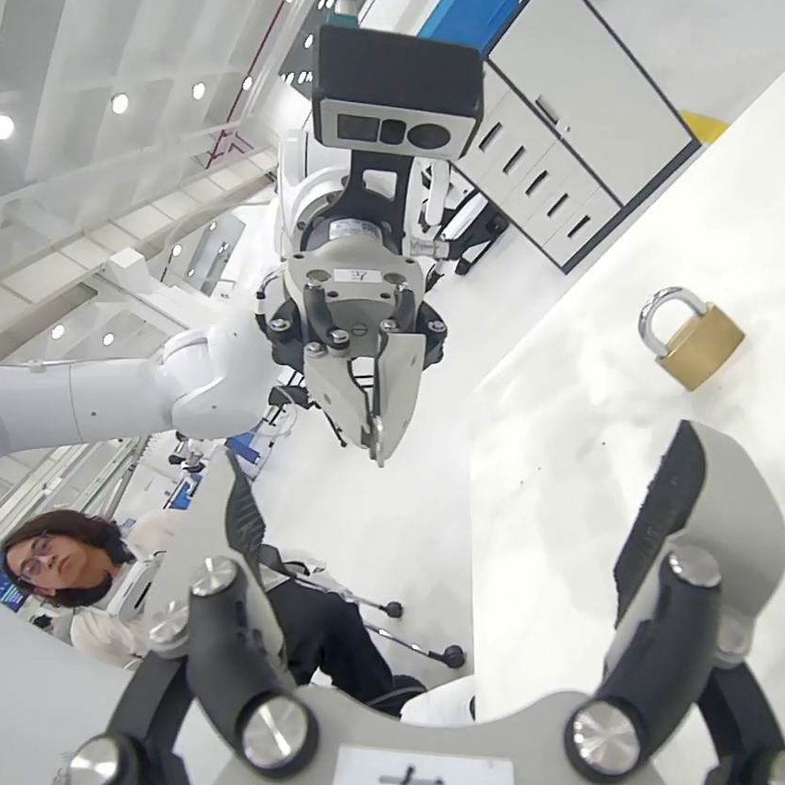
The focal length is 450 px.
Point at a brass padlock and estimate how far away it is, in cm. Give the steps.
Location: (692, 337)
Endpoints: (658, 363), (712, 303)
Span in the image = sqrt((712 - 658)^2 + (363 - 303)^2) = 81 px
True span ≈ 4.3 cm
Depth = focal length * true span / span in the image = 450 * 4.3 / 81 = 23.9 cm
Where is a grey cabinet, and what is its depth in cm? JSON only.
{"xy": [571, 146], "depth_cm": 187.2}
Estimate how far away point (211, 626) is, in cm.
7.3
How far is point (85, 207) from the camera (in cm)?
439.9
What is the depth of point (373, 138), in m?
0.180
